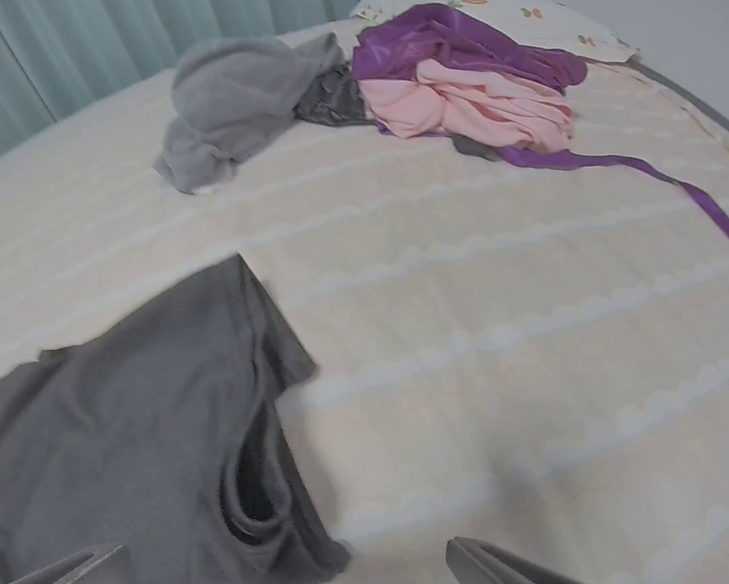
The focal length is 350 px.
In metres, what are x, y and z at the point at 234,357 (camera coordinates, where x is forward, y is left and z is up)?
(0.185, 0.073, -0.036)

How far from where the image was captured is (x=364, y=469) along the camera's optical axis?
16.4 centimetres

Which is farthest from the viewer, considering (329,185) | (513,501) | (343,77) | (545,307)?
(343,77)

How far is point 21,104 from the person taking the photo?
0.992m

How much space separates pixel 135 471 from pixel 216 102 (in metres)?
0.370

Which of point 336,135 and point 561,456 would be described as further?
point 336,135

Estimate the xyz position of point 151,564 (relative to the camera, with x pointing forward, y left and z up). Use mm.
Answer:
(110, 96, -126)

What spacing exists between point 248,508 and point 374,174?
304mm

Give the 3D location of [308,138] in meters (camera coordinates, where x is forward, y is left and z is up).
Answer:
(0.413, 0.060, 0.185)

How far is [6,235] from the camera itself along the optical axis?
15.48 inches

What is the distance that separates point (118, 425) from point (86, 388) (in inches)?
1.51

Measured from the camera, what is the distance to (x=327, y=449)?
0.562 feet

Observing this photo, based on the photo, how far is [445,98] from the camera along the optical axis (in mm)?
377

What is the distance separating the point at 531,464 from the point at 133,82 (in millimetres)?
1721

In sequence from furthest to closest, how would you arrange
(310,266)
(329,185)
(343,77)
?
(343,77), (329,185), (310,266)

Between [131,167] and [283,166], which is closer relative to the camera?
[283,166]

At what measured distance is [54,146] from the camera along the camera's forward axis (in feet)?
2.228

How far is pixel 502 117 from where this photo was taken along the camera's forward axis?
34.8 cm

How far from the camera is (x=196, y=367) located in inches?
7.09

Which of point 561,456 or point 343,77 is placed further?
point 343,77

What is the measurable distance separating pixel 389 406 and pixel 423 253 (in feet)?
0.404

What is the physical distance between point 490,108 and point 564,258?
0.182 metres

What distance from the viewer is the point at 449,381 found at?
0.645 feet
